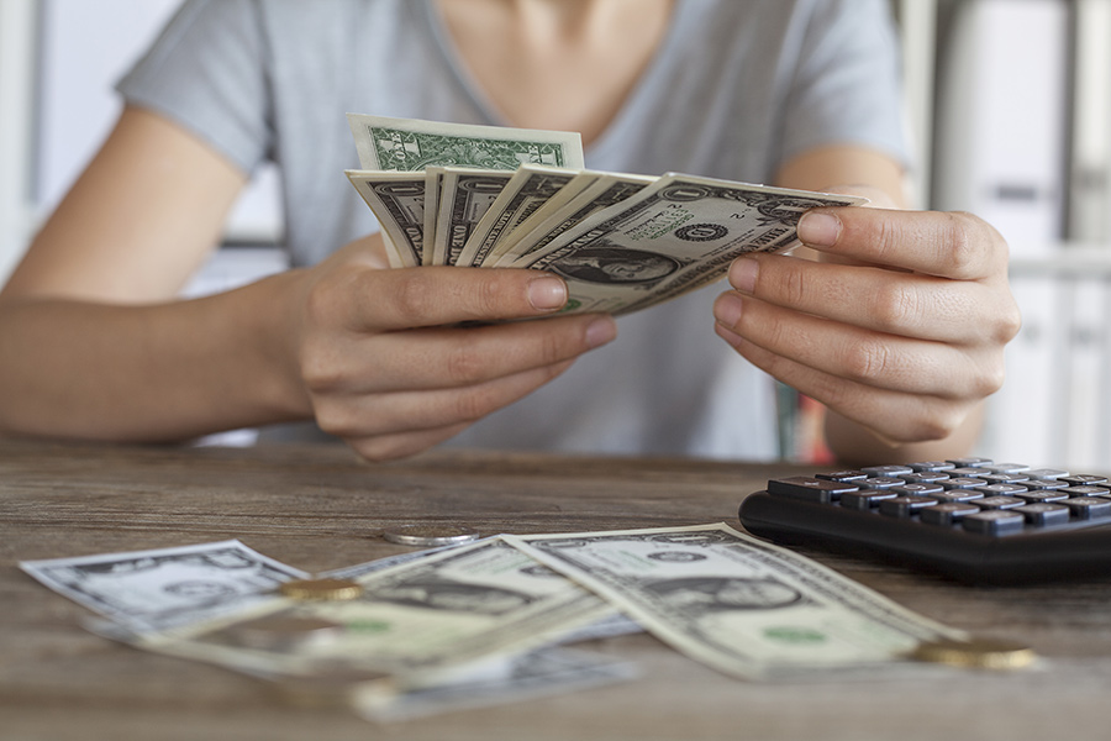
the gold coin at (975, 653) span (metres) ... 0.03
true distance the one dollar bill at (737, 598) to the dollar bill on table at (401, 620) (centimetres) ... 9
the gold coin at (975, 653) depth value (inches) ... 12
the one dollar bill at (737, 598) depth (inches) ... 13
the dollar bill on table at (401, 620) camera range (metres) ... 0.31
